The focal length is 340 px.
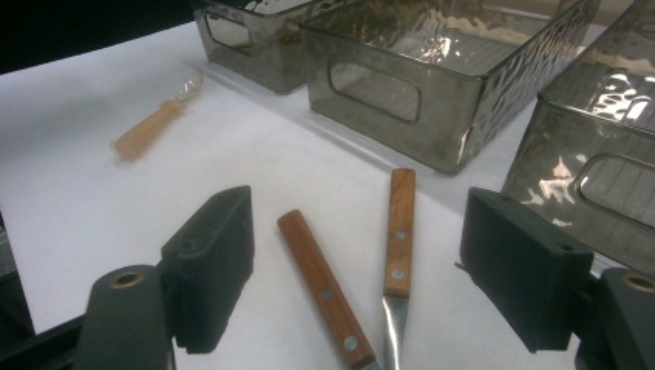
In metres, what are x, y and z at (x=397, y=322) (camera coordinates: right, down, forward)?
(0.034, 0.066, 0.161)

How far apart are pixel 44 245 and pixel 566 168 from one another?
314 millimetres

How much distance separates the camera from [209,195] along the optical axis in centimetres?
24.1

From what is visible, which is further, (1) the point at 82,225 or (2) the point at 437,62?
(2) the point at 437,62

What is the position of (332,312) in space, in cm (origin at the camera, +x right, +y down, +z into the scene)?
(0.3, 6.2, 16.2)

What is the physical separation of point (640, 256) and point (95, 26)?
2.146 feet

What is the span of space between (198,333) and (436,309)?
0.136m

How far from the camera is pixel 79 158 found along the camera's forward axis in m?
0.281

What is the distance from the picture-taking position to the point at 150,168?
265 millimetres

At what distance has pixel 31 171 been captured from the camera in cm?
27.1

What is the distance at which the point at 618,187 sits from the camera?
220mm

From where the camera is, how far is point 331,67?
0.858 feet

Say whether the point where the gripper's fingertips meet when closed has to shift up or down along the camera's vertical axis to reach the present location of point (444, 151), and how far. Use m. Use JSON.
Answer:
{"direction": "up", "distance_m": 0.029}

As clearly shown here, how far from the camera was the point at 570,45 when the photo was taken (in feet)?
1.022

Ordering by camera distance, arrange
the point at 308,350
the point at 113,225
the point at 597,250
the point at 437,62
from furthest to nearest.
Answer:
the point at 437,62 → the point at 113,225 → the point at 597,250 → the point at 308,350

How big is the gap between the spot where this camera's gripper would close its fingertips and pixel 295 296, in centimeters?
9.0

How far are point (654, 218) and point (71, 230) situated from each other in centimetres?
33.4

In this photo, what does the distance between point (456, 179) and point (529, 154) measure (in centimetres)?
5.7

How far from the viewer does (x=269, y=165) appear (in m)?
0.261

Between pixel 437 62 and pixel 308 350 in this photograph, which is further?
pixel 437 62

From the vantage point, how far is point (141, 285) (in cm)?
6.2

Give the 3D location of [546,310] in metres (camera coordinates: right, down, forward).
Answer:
(0.046, 0.026, 0.070)

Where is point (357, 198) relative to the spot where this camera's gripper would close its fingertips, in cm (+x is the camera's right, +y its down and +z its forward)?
(1.2, 0.2, 11.8)

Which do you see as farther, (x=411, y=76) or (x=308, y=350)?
(x=411, y=76)

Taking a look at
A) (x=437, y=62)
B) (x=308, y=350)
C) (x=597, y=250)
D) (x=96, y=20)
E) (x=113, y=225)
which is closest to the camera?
(x=308, y=350)

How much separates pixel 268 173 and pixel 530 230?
0.201m

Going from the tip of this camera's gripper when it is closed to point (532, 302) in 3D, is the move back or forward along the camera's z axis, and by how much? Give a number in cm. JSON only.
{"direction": "back", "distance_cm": 3.9}
